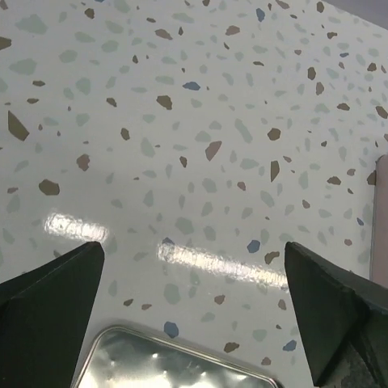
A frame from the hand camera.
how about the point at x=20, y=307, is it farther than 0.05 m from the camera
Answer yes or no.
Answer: yes
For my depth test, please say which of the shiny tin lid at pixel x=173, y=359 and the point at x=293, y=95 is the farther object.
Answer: Probably the point at x=293, y=95.
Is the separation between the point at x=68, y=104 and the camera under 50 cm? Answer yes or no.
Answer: yes
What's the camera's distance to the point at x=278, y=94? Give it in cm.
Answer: The point at x=278, y=94 sits about 38.2 cm away.
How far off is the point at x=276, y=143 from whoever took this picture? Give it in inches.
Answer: Depth: 14.3 in.
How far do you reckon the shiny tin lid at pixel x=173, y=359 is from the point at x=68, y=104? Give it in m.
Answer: Best guess: 0.262 m.
